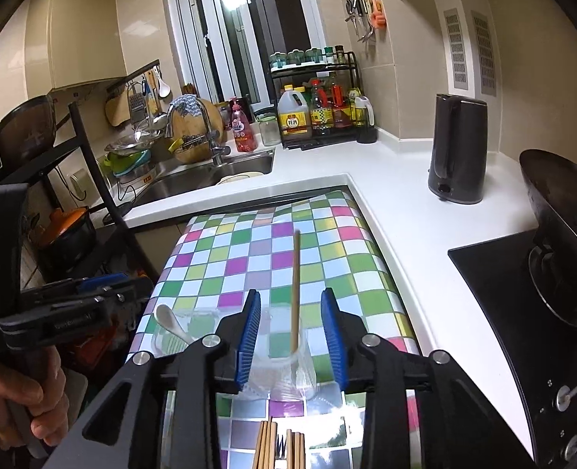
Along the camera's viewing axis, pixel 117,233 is 704 millimeters out.
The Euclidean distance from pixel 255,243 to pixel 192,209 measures 319 millimeters.
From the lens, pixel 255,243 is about 544 millimeters away.
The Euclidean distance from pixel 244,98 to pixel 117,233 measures 875 millimeters.
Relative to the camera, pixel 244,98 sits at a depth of 1058 millimeters.
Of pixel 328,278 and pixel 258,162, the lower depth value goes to pixel 328,278.
